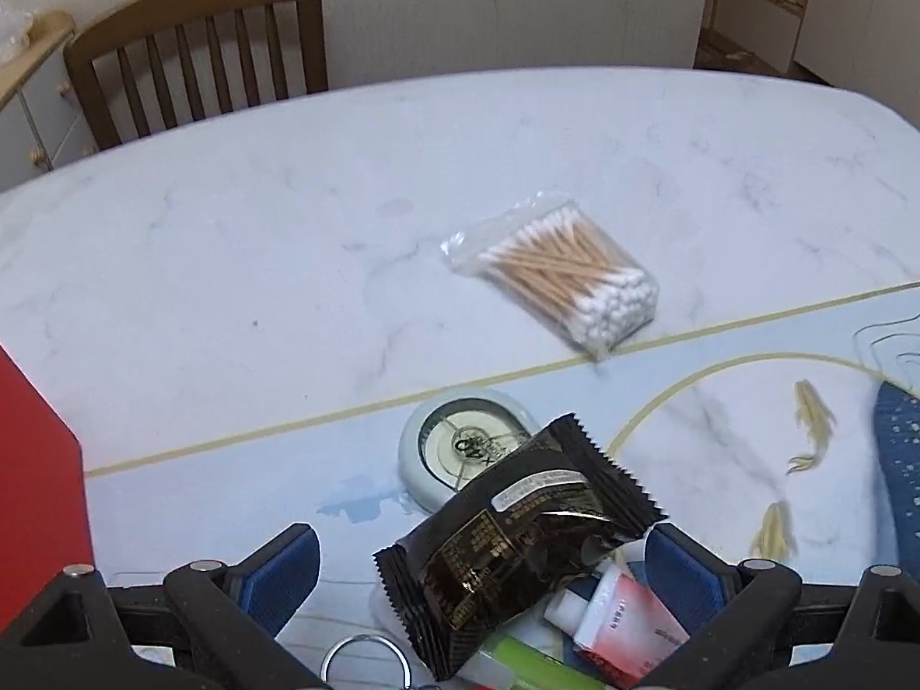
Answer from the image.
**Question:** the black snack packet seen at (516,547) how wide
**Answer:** 4 cm

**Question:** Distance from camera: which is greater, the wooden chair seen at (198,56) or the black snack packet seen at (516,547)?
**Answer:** the wooden chair

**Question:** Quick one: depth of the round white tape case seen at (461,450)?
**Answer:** 20 cm

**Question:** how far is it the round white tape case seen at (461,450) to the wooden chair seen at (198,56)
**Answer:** 98 cm

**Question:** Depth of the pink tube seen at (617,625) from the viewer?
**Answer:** 15 cm

